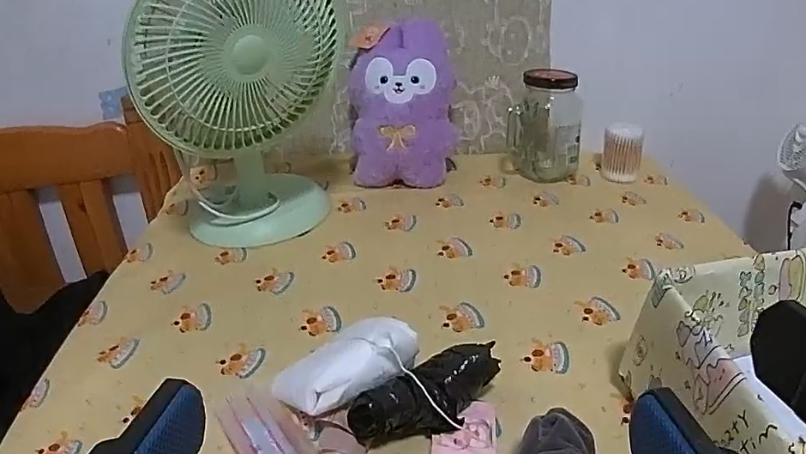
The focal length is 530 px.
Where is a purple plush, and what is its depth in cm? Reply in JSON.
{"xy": [406, 136], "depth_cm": 64.7}
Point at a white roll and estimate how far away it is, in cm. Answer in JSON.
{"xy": [357, 360], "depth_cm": 31.9}
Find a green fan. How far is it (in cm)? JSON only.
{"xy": [234, 35], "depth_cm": 41.5}
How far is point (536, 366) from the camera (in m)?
0.377
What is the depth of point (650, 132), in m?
0.784
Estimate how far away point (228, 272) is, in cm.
50.6
